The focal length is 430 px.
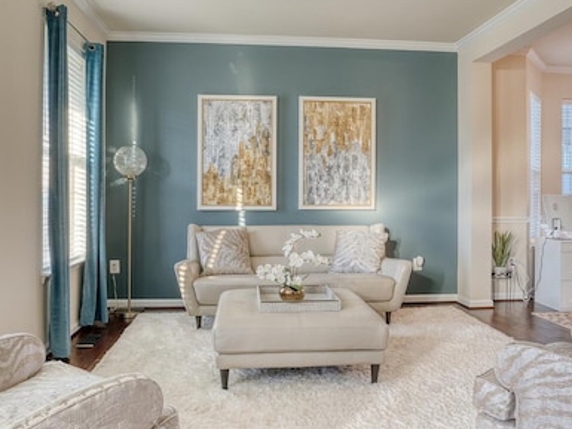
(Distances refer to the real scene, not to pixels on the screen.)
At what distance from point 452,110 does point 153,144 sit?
3352 millimetres

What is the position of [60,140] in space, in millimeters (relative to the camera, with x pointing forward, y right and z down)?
(3024, -1617, -536)

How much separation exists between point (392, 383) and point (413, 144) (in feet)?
9.43

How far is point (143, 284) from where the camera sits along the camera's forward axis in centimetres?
457

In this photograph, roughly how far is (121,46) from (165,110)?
816 mm

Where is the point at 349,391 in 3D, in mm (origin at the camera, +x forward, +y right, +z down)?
(2641, 382, 1052)

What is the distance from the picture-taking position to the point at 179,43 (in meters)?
4.46

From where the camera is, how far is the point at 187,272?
3.79 metres

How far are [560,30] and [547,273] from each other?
2587mm

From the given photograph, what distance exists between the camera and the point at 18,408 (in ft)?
4.36

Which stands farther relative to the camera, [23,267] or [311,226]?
[311,226]

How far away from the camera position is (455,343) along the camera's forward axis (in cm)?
348

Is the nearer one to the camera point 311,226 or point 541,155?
point 311,226

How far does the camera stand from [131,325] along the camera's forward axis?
156 inches

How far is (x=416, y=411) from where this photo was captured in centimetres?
242

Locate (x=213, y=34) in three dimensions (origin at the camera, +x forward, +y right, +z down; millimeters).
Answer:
(4414, -771, -1907)

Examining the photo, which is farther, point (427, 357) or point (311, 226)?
point (311, 226)

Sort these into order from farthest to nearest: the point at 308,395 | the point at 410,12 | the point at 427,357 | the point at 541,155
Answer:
the point at 541,155
the point at 410,12
the point at 427,357
the point at 308,395

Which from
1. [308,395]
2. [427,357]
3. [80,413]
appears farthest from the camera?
[427,357]

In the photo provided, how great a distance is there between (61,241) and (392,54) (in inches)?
150

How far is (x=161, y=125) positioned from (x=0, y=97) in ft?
6.90

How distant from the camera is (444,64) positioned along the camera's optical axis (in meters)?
4.79

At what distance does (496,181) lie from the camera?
4878 mm
